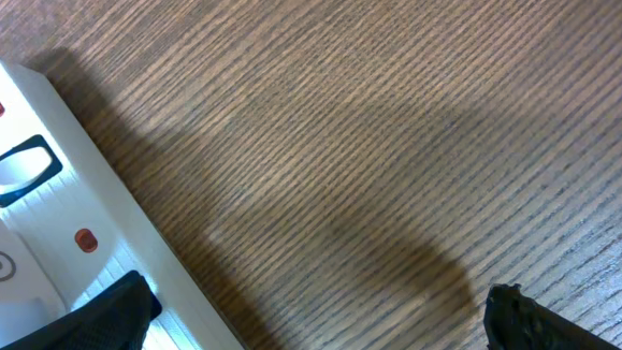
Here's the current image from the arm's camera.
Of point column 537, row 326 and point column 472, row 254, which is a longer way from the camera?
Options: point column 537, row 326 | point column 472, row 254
point column 472, row 254
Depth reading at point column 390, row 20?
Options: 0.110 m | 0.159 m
0.110 m
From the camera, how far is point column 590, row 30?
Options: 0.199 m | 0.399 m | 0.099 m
0.099 m
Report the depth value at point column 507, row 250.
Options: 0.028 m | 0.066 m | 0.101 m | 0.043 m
0.101 m
